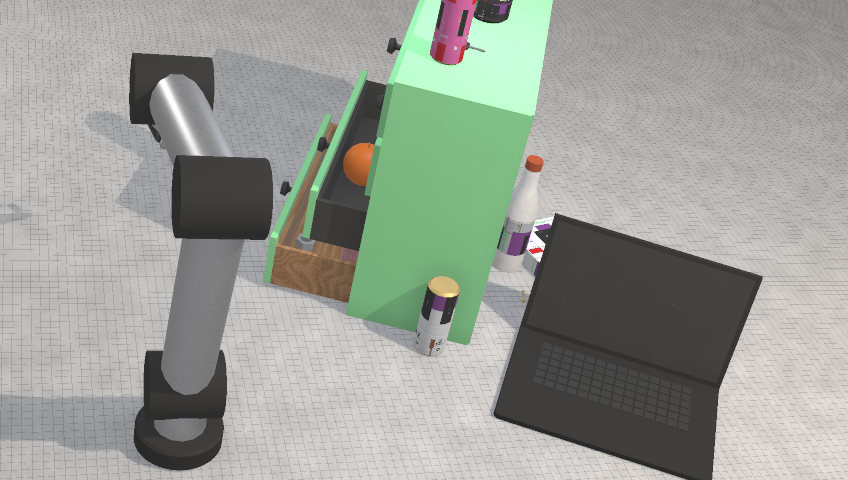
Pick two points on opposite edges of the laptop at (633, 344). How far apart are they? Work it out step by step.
Real size ≈ 36.0 cm
Opposite edges: (601, 451), (663, 246)
Size in the image = √((663 - 601)² + (451 - 246)²) = 214 px
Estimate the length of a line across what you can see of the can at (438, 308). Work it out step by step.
Real size ≈ 13.9 cm
Opposite edges: (427, 355), (446, 277)
Size in the image = √((446 - 427)² + (355 - 277)²) = 80 px
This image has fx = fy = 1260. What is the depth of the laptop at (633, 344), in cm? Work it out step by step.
Distance = focal length × real size / size in the image = 1260 × 36.0 / 214 = 212.0 cm
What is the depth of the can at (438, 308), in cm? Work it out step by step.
Distance = focal length × real size / size in the image = 1260 × 13.9 / 80 = 218.9 cm
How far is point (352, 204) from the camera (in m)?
2.189
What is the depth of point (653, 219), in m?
2.588
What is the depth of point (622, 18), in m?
3.396
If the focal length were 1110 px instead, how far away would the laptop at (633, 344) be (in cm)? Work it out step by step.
Distance = focal length × real size / size in the image = 1110 × 36.0 / 214 = 186.7 cm
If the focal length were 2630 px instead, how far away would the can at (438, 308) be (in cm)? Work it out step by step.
Distance = focal length × real size / size in the image = 2630 × 13.9 / 80 = 457.0 cm
